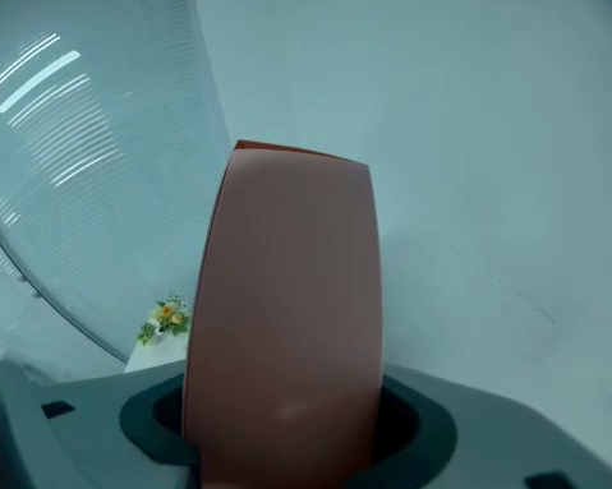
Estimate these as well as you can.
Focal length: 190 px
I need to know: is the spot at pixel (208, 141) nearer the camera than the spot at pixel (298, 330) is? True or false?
false
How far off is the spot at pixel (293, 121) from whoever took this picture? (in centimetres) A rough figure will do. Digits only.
70
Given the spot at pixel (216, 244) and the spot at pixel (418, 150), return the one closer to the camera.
spot at pixel (216, 244)
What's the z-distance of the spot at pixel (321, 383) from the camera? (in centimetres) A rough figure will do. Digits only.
6
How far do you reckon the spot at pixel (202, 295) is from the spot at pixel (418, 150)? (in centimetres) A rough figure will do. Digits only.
46
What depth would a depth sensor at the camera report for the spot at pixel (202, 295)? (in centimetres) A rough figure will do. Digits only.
6
